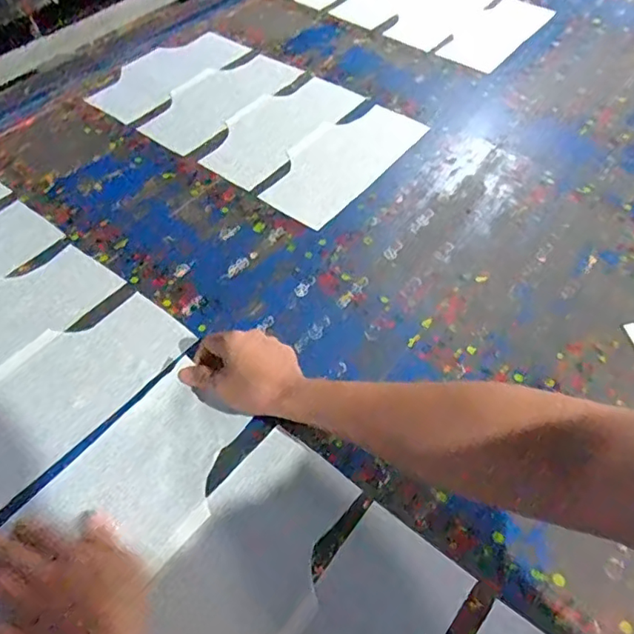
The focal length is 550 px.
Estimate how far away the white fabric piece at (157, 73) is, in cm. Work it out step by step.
Edge pixels: (101, 111), (223, 36)
Physical span ≈ 23.9 cm
Span in the image = √((223 − 101)² + (111 − 36)²) = 143 px
Distance = focal length × physical span ÷ span in the image = 550 × 23.9 ÷ 143 = 91.9 cm
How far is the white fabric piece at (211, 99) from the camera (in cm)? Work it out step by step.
Edge pixels: (156, 142), (274, 60)
Physical span ≈ 23.6 cm
Span in the image = √((274 − 156)² + (142 − 60)²) = 144 px
Distance = focal length × physical span ÷ span in the image = 550 × 23.6 ÷ 144 = 90.1 cm
